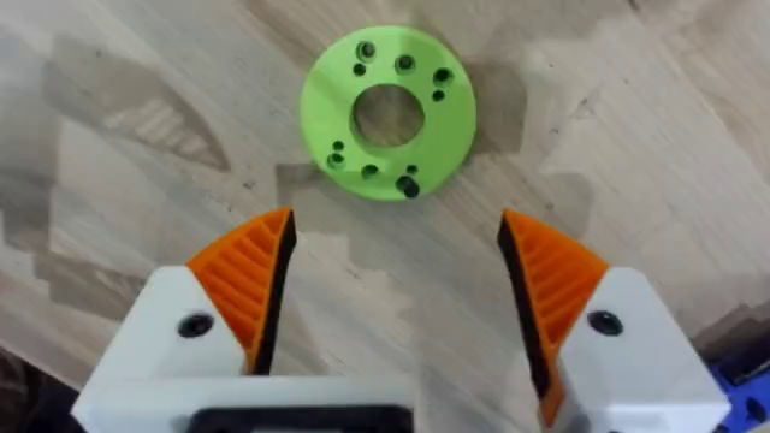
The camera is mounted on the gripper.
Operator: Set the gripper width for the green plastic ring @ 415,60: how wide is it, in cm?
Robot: 8.7
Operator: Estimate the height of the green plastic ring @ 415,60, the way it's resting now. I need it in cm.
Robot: 2.0
